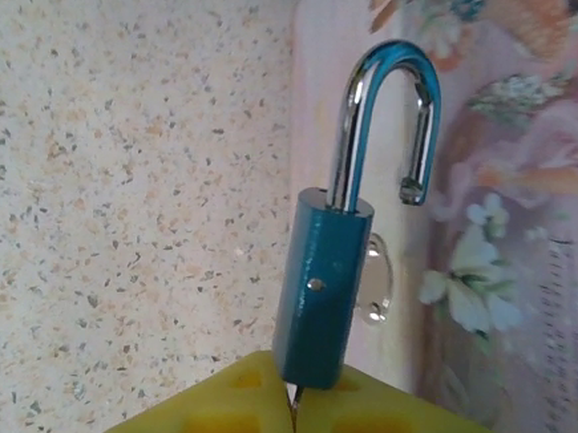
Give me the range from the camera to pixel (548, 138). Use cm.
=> 14.7 centimeters.
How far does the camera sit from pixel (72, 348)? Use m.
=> 0.178 meters.
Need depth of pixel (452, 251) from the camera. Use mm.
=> 133 millimeters.
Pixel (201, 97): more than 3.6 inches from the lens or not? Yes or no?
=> Yes.
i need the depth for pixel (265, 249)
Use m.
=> 0.205 meters.
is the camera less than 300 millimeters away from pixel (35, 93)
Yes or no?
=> Yes.
